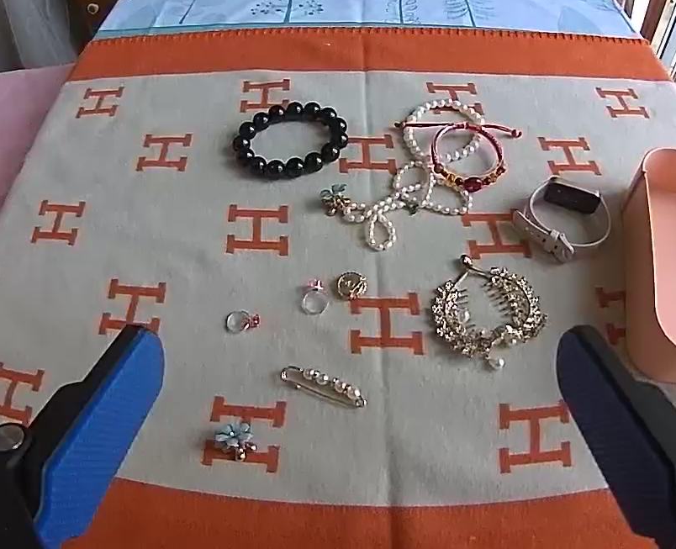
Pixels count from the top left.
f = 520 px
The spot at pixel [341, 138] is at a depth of four hundred nine millimetres.
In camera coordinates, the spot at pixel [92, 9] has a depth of one thousand one hundred seventy-seven millimetres.
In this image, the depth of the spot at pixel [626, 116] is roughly four hundred twenty-three millimetres.
